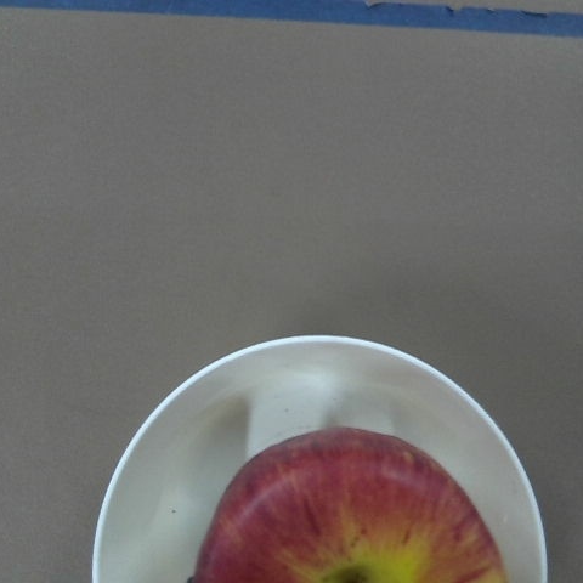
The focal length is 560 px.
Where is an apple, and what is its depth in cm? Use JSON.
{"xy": [337, 504], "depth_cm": 14.8}
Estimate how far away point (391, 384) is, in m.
0.185
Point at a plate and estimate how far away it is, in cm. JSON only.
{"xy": [272, 391], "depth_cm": 18.6}
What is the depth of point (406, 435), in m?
0.188
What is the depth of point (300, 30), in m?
0.212
